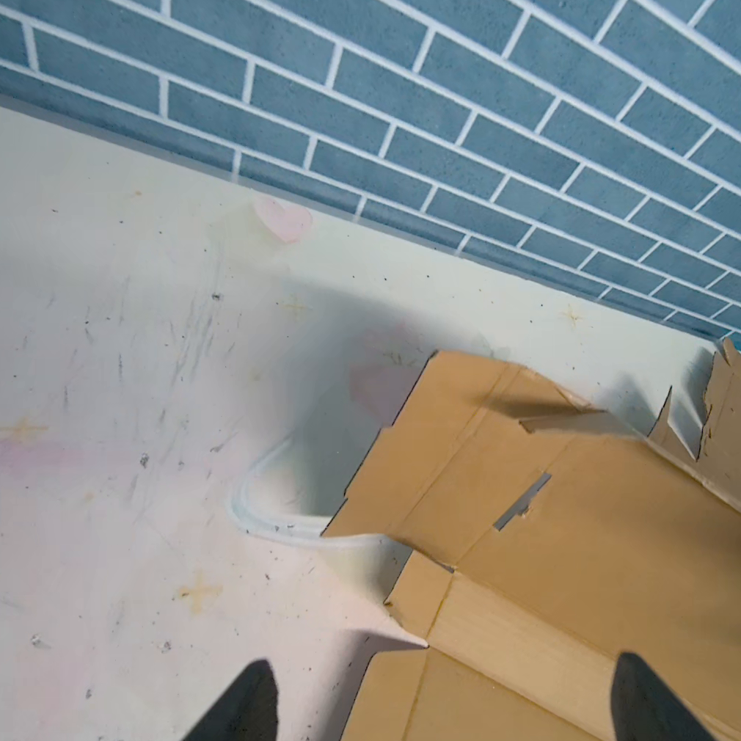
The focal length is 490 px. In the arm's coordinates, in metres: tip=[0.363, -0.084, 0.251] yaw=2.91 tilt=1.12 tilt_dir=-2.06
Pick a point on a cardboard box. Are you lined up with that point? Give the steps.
Cardboard box: at (593, 545)
Going straight down, the gripper lands at: (232, 726)
Error right in the image ≈ 0.169 m
Error up in the image ≈ 0.081 m
Image right, in the arm's axes = (cos(yaw), sin(yaw)) = (cos(2.91), sin(2.91)) = (-0.973, 0.230)
Image up, in the arm's axes = (-sin(yaw), cos(yaw)) = (-0.230, -0.973)
Move = error right * image right + error up * image up = 0.169 * (-0.973, 0.230) + 0.081 * (-0.230, -0.973) = (-0.183, -0.040) m
New position = tip + move = (0.363, -0.084) + (-0.183, -0.040) = (0.180, -0.124) m
Length of the move = sqrt((-0.183)^2 + (-0.040)^2) = 0.187 m
Lined up (within 0.02 m)? 0.187 >= 0.02, so no
